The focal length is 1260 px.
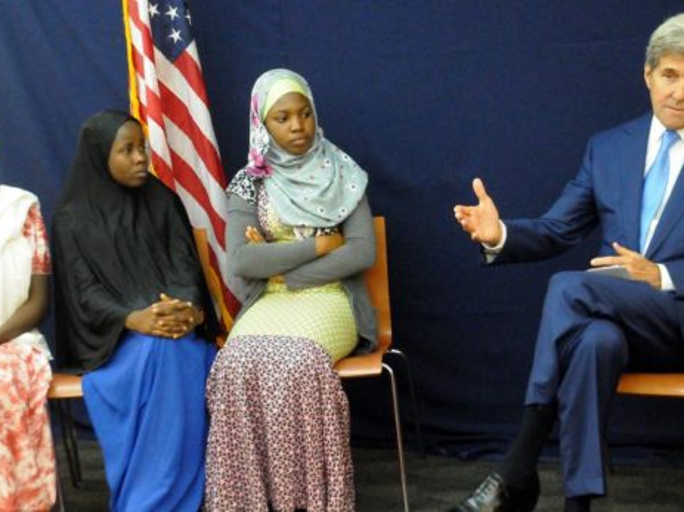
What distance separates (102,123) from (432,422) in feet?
5.43

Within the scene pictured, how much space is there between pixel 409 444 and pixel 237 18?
68.5 inches

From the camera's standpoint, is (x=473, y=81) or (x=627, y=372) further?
(x=473, y=81)

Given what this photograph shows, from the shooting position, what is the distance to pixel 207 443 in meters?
3.87

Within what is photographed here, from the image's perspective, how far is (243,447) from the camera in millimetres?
3838

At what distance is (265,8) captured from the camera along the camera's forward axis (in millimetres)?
4689

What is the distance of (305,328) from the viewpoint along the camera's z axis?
3907mm

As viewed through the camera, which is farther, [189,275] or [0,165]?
[0,165]

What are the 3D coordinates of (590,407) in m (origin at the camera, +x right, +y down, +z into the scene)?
(0.66, 0.41, 3.37)

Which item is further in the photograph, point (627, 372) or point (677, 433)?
point (677, 433)

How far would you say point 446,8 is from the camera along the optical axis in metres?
4.48

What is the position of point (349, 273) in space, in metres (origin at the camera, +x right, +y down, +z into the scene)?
(0.02, 0.06, 4.08)

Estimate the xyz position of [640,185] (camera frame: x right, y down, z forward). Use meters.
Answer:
(0.88, -0.21, 3.73)

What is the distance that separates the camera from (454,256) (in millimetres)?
4648

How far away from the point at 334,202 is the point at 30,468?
128 centimetres

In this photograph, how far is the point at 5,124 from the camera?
499 centimetres

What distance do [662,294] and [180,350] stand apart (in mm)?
1468

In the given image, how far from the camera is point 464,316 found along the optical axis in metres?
4.66

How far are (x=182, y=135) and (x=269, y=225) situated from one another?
0.62 m

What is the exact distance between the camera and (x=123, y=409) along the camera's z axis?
388 centimetres

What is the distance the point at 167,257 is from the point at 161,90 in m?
0.73
